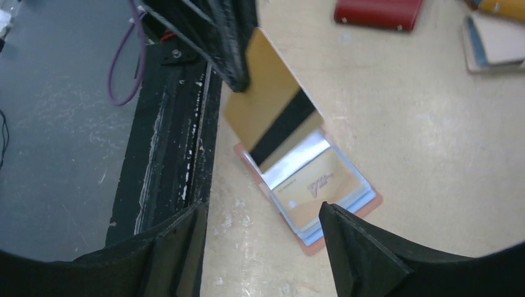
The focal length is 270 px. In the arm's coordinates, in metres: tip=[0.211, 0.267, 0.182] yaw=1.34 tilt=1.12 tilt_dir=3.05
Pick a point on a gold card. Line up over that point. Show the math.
Gold card: at (325, 180)
Where the gripper would land: (303, 235)
Gap right in the image ≈ 0.028 m
Gap up in the image ≈ 0.058 m
Image right, in the arm's axes = (cos(yaw), sin(yaw)) = (cos(1.34), sin(1.34)) = (0.229, 0.973)
Image up, in the arm's axes = (-sin(yaw), cos(yaw)) = (-0.973, 0.229)
Move = gap right × image right + gap up × image up = 0.028 × (0.229, 0.973) + 0.058 × (-0.973, 0.229) = (-0.050, 0.041) m
Goal = tip + move = (0.211, 0.267) + (-0.050, 0.041) = (0.161, 0.308) m
Distance to move = √((-0.050)² + 0.041²) = 0.065 m
Already lined up (within 0.02 m)? 0.065 ≥ 0.02, so no
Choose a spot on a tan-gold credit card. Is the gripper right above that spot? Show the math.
Tan-gold credit card: at (272, 114)
Where the gripper would land: (303, 235)
Gap right in the image ≈ 0.012 m (measured parallel to the ground, though from here the point appears left of the landing spot)
Gap up in the image ≈ 0.050 m
Image right, in the arm's axes = (cos(yaw), sin(yaw)) = (cos(1.34), sin(1.34)) = (0.229, 0.973)
Image up, in the arm's axes = (-sin(yaw), cos(yaw)) = (-0.973, 0.229)
Move = gap right × image right + gap up × image up = 0.012 × (0.229, 0.973) + 0.050 × (-0.973, 0.229) = (-0.046, 0.023) m
Goal = tip + move = (0.211, 0.267) + (-0.046, 0.023) = (0.165, 0.290) m
Distance to move = √((-0.046)² + 0.023²) = 0.051 m
Lined up (within 0.02 m)? 0.051 ≥ 0.02, so no
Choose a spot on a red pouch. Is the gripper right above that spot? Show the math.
Red pouch: at (381, 13)
Where the gripper would land: (303, 235)
Gap right in the image ≈ 0.120 m
Gap up in the image ≈ 0.272 m
Image right, in the arm's axes = (cos(yaw), sin(yaw)) = (cos(1.34), sin(1.34)) = (0.229, 0.973)
Image up, in the arm's axes = (-sin(yaw), cos(yaw)) = (-0.973, 0.229)
Move = gap right × image right + gap up × image up = 0.120 × (0.229, 0.973) + 0.272 × (-0.973, 0.229) = (-0.237, 0.179) m
Goal = tip + move = (0.211, 0.267) + (-0.237, 0.179) = (-0.026, 0.446) m
Distance to move = √((-0.237)² + 0.179²) = 0.297 m
Lined up (within 0.02 m)? 0.297 ≥ 0.02, so no
